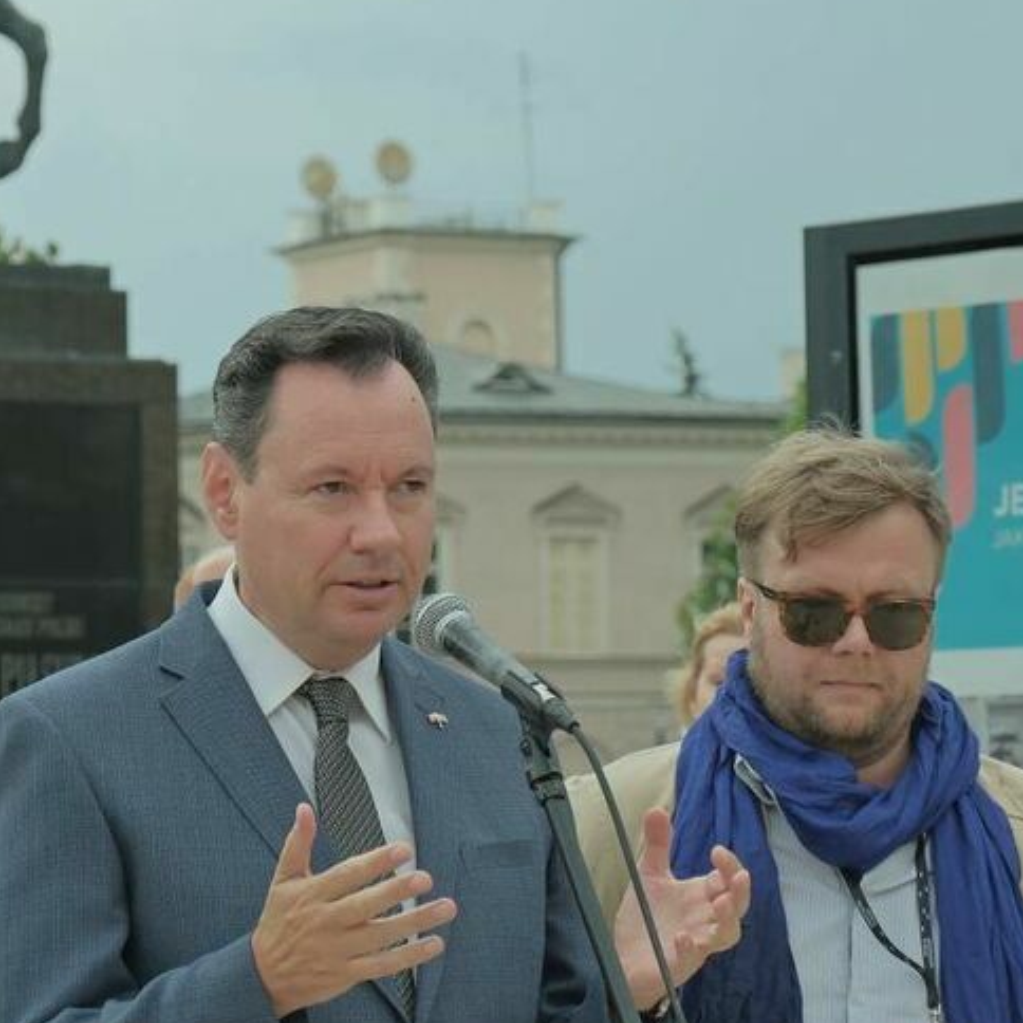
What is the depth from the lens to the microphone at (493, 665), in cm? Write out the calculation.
Opposite edges: (414, 609), (579, 725)
Real size across the line of sight: about 20.9 cm
Size in the image = sqrt((579 - 414)^2 + (725 - 609)^2) = 202 px
Focal length: about 4340 px
Depth = focal length * real size / size in the image = 4340 * 20.9 / 202 = 449.0 cm
